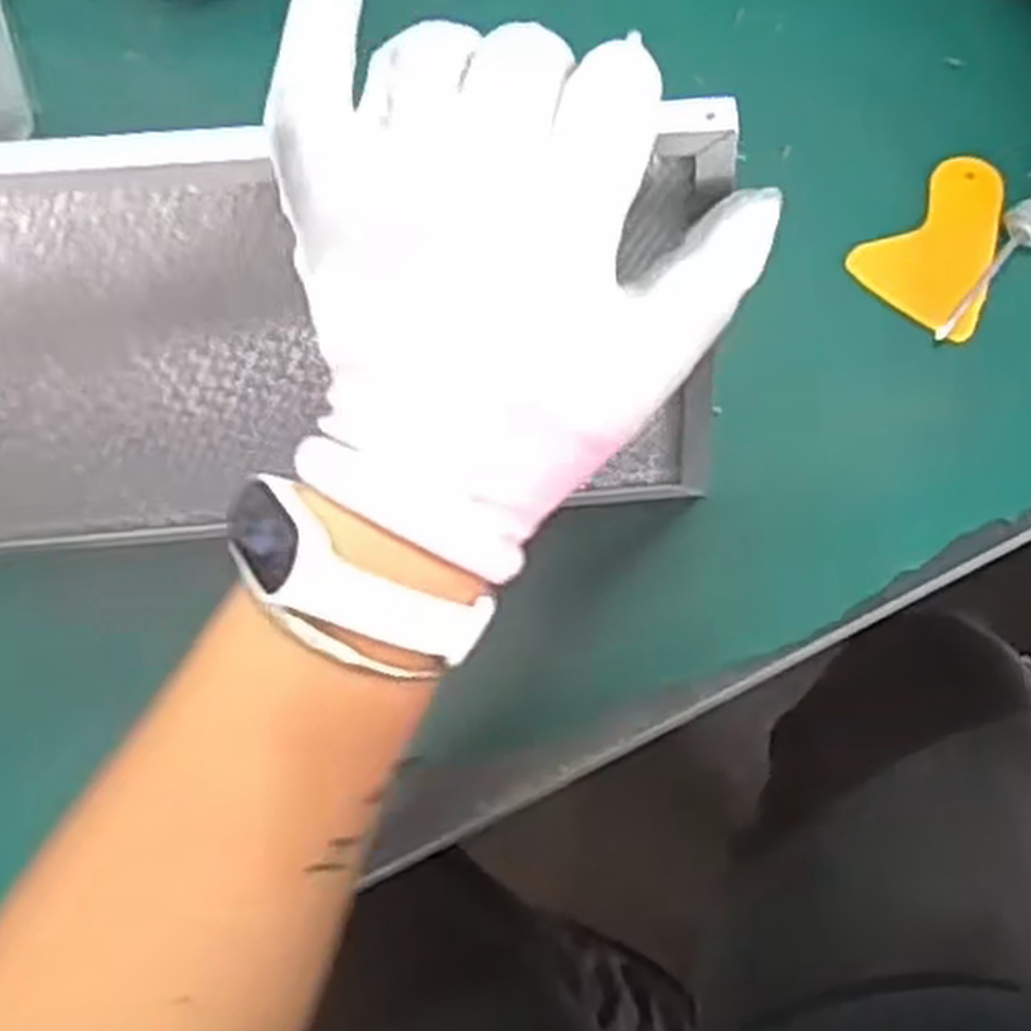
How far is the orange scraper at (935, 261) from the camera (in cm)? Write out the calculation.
Opposite edges: (875, 298), (1001, 173)
True span ≈ 9.0 cm
Apparent span = sqrt((1001 - 875)^2 + (298 - 173)^2) = 177 px
Focal length ≈ 1220 px
Depth = focal length * true span / apparent span = 1220 * 9.0 / 177 = 62.0 cm
